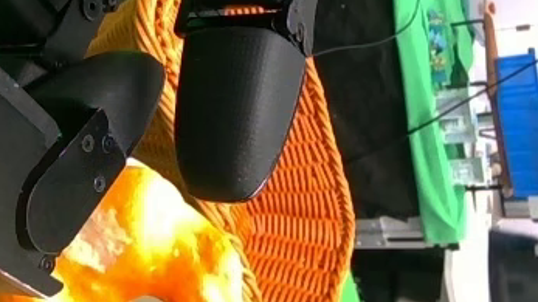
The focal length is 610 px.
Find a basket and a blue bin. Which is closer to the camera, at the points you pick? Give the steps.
Basket: at (290, 234), depth ≈ 51.2 cm
Blue bin: at (518, 95), depth ≈ 107.4 cm
Comparison: 51.2 < 107.4
Closer: basket
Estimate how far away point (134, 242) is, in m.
0.219
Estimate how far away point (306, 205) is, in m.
0.517
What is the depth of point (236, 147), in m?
0.118
